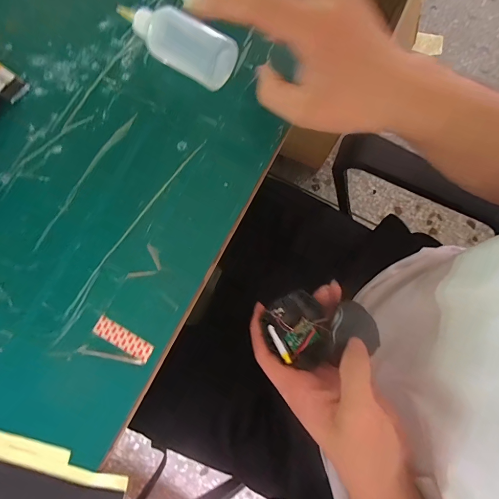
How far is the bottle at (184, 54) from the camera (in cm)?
26.8
